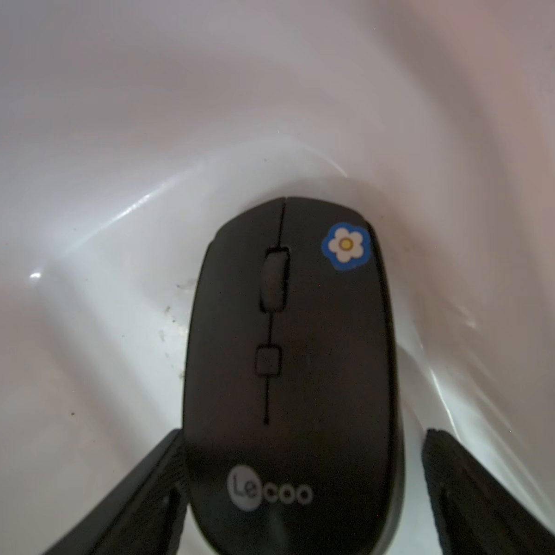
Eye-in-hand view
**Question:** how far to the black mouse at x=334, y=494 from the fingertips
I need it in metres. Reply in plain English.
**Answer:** The black mouse at x=334, y=494 lies roughly 0.029 m from the fingertips.

